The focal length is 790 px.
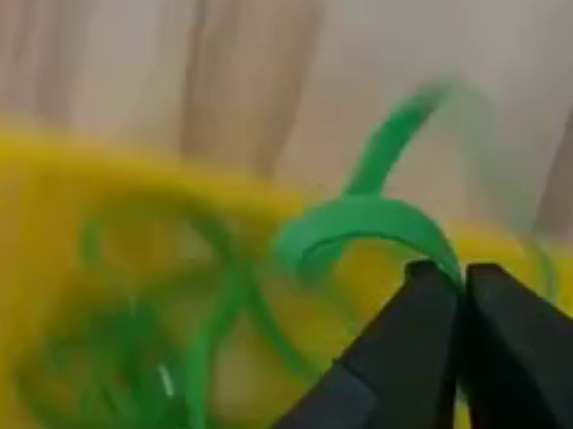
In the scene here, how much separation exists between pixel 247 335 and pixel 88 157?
67mm

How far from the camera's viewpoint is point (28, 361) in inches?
8.45

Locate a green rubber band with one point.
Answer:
(369, 210)

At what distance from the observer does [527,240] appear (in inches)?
9.32

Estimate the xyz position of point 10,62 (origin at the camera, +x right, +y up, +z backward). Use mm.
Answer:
(-73, 41, -221)

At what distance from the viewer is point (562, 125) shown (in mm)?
228

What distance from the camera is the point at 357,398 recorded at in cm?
6.9

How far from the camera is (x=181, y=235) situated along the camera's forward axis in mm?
224

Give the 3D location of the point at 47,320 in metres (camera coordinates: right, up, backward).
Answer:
(-0.060, -0.027, -0.214)

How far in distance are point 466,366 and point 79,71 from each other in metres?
0.161

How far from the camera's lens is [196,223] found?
0.731 feet

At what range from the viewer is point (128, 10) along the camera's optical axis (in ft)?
0.714

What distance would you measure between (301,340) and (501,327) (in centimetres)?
15.6

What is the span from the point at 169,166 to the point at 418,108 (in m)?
0.072

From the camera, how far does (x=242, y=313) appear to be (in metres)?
0.233

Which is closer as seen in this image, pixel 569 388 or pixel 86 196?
pixel 569 388

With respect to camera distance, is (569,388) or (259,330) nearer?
(569,388)
